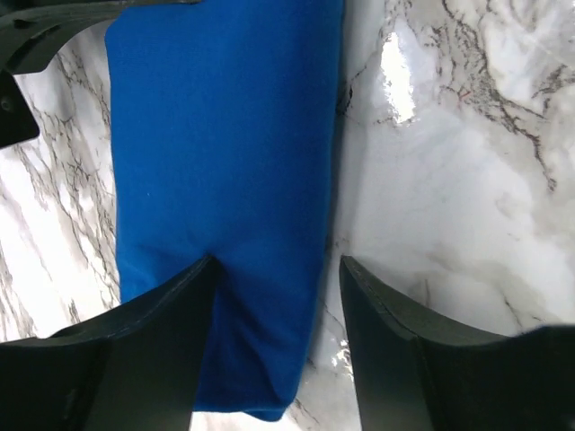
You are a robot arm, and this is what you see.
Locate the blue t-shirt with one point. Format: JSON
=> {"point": [225, 162]}
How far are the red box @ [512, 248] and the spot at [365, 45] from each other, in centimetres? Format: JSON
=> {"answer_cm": null}
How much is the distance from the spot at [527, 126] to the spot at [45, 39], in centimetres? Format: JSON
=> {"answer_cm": 20.1}
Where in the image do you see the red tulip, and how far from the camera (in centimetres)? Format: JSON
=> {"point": null, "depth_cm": null}
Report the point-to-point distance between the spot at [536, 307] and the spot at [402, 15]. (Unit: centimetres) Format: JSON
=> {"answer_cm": 11.4}
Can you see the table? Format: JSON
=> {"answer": true}
